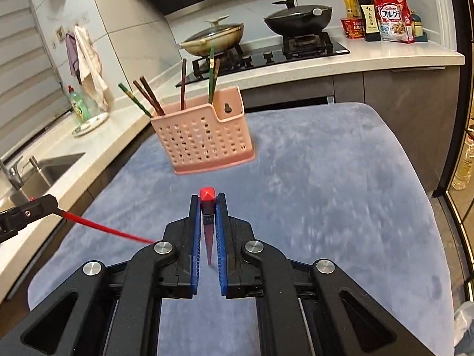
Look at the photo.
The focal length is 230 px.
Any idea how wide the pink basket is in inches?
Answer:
Around 7.1 inches
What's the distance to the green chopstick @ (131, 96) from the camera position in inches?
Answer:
Around 16.2 inches
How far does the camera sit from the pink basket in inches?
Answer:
Around 17.8 inches
